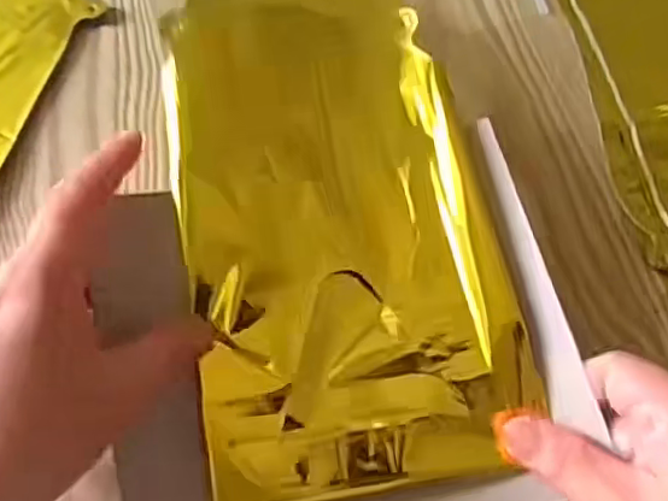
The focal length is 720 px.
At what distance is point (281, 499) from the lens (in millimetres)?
288

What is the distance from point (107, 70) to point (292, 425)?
235 millimetres

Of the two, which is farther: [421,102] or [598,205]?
[598,205]

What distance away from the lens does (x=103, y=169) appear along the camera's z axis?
26.9 cm

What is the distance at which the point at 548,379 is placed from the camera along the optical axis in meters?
0.29

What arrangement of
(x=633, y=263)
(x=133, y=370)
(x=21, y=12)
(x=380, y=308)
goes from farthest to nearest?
(x=21, y=12)
(x=633, y=263)
(x=380, y=308)
(x=133, y=370)

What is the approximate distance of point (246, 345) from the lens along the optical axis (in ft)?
0.97

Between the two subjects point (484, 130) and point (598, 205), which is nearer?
point (484, 130)

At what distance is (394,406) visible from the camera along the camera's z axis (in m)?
0.30

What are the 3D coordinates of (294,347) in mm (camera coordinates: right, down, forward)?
(-16, 40, 299)

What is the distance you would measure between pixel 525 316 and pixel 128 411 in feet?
0.53

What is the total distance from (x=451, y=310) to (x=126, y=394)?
0.436 ft

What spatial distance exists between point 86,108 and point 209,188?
0.414 feet

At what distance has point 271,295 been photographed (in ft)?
1.00

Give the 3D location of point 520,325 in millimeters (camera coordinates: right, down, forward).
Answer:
(77, 31, 296)

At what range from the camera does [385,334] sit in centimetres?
30.1

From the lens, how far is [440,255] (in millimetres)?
308

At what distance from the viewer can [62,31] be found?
1.346 ft

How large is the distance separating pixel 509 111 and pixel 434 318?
0.16 metres

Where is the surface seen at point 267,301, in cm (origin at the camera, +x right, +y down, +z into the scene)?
(-2.8, 2.1, 30.4)

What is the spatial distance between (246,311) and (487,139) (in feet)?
0.44

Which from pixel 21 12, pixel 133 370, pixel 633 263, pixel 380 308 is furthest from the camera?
pixel 21 12

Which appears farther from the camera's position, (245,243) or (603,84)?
(603,84)
